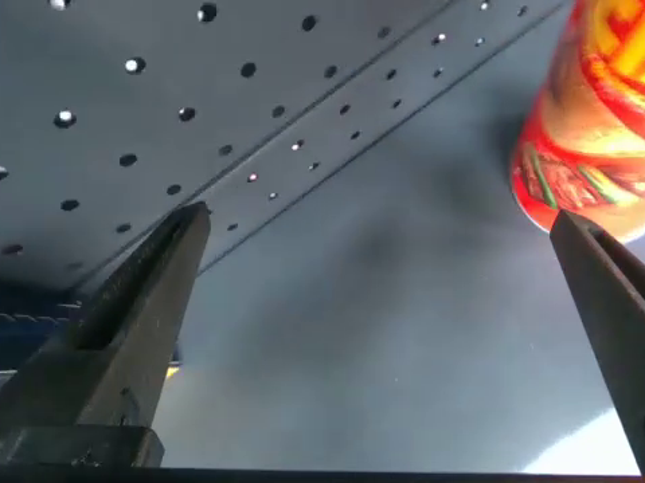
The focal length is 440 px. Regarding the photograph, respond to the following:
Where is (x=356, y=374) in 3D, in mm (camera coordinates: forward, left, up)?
(191, -15, -59)

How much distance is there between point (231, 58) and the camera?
0.134m

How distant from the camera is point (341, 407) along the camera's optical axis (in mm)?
189

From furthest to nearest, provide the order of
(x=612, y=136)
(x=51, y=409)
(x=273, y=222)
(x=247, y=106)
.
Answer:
(x=273, y=222), (x=247, y=106), (x=612, y=136), (x=51, y=409)

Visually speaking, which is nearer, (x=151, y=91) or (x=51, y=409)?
(x=51, y=409)

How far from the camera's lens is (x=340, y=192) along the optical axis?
0.705 feet

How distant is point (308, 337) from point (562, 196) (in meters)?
0.121

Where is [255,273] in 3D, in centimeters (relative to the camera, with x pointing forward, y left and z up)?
(21.5, 3.2, -1.5)

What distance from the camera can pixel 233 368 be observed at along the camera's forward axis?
0.207 meters

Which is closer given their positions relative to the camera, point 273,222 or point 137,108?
point 137,108

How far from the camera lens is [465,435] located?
0.568 ft

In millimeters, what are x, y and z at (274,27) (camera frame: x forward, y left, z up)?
(133, 14, 65)

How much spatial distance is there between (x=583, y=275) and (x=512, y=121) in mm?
118

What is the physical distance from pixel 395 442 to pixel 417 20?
16.9 centimetres

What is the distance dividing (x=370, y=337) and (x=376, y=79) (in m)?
0.110

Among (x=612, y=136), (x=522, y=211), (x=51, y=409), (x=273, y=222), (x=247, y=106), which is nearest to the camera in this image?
(x=51, y=409)

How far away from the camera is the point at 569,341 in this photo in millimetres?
171

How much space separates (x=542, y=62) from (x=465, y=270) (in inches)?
4.27

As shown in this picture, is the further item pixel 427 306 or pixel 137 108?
pixel 427 306

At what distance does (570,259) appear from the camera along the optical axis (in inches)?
4.33

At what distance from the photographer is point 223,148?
0.165 metres

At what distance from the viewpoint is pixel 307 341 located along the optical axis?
20.1cm

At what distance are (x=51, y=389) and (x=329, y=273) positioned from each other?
0.471 ft
